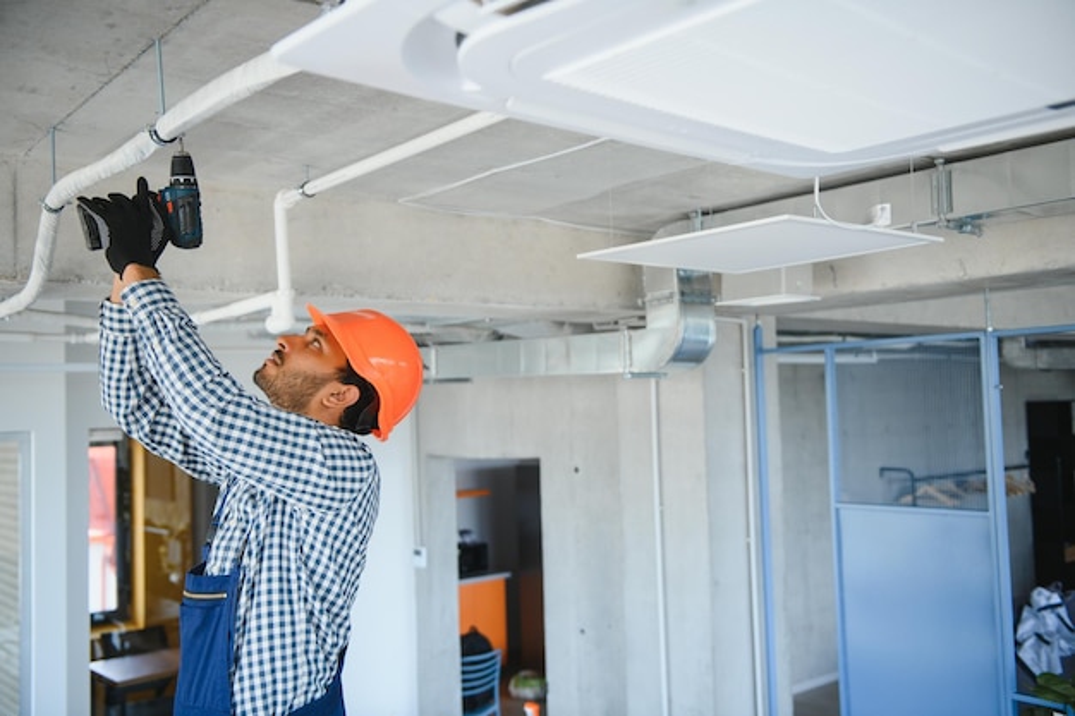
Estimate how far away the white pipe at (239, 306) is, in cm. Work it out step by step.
Opposite edges: (194, 322), (275, 299)
Actual size ≈ 30.3 cm
Size in pixels = √((275 - 194)² + (322 - 299)²) = 84 px
Focal length ≈ 1010 px
Depth = focal length × actual size / size in pixels = 1010 × 30.3 / 84 = 364.3 cm
